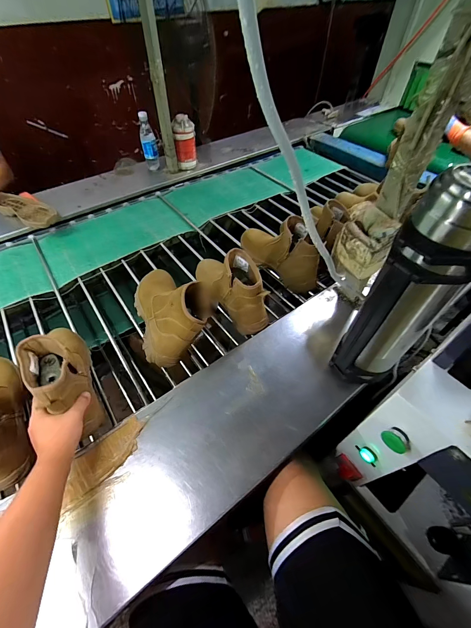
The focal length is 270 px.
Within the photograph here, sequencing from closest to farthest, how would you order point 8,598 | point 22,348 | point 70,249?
point 8,598
point 22,348
point 70,249

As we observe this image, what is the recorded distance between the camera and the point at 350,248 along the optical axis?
584 millimetres

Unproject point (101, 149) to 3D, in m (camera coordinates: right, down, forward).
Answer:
(-1.039, -1.272, 2.118)

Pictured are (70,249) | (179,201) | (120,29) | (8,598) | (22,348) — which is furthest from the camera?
(120,29)

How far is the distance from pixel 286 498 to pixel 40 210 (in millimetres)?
1153

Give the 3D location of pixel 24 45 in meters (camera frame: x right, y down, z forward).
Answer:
(-1.228, -1.563, 1.592)

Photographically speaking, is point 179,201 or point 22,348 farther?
point 179,201

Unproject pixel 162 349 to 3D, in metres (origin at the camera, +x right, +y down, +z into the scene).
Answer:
(-0.161, 0.079, 0.603)

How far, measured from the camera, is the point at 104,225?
98.7 cm

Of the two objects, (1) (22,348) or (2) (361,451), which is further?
(2) (361,451)

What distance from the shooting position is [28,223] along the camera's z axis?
0.939m

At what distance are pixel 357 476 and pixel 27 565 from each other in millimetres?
624

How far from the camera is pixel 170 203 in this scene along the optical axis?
3.512 ft

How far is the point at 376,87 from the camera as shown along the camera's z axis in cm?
179.8

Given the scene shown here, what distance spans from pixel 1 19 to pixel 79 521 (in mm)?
2407

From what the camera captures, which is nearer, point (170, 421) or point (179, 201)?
point (170, 421)

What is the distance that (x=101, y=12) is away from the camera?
165.6 cm

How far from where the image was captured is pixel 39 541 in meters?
0.317

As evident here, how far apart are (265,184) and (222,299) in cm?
76.8

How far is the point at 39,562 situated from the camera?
312 mm

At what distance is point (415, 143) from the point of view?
0.445 m

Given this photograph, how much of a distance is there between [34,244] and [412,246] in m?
1.082

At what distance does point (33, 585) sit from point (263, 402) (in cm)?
39.8
